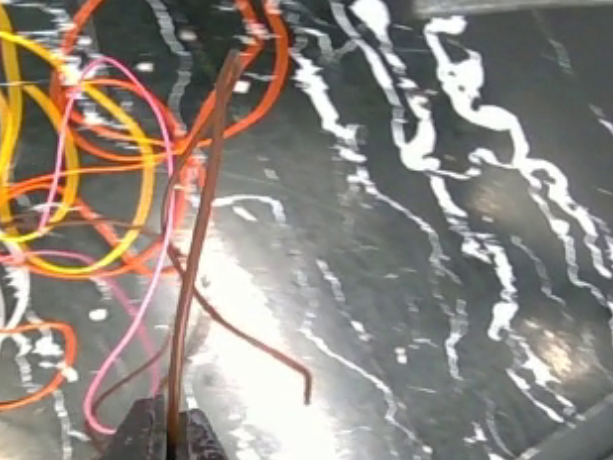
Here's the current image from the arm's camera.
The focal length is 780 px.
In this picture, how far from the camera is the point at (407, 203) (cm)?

I'd estimate 42.7cm.

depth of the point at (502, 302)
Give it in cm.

That's 44.2cm.

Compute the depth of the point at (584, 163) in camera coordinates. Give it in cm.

It's about 45.7cm away.

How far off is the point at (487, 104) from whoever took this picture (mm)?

Around 441mm.

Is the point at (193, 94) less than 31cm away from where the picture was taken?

no

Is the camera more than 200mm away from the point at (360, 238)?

yes

